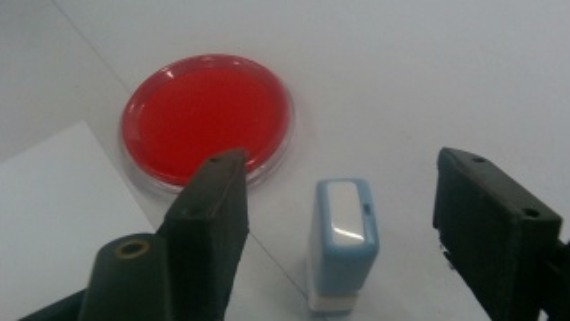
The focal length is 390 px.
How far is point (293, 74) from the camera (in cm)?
21.1
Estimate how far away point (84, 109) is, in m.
0.197
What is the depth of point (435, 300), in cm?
14.5
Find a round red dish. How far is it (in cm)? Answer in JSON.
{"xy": [209, 107], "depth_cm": 18.1}
